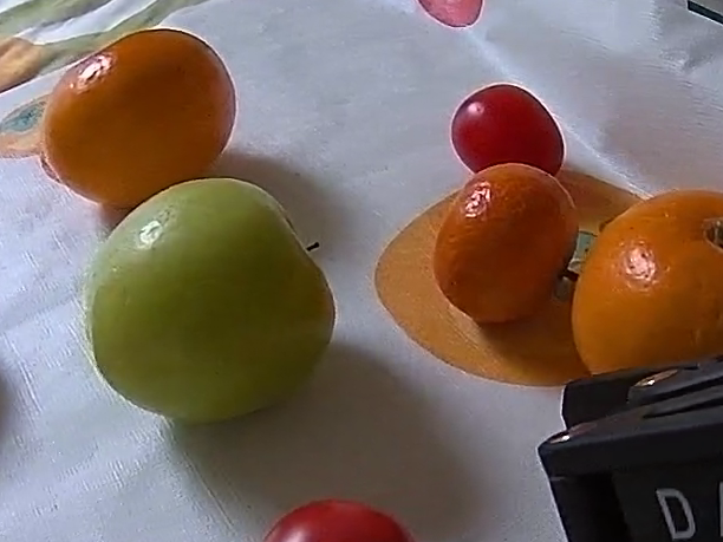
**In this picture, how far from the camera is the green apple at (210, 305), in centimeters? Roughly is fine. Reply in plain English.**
The green apple at (210, 305) sits 18cm from the camera.

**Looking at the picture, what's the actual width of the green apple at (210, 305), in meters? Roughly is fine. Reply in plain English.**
The physical width of the green apple at (210, 305) comes out to 0.05m.

